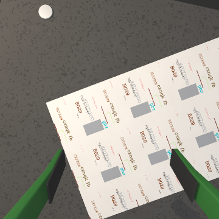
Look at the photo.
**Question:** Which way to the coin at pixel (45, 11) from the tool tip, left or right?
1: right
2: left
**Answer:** 2

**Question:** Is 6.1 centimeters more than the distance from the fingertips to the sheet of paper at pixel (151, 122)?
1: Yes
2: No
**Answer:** 2

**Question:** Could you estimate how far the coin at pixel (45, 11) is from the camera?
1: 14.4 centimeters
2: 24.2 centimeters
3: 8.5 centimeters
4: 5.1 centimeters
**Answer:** 2

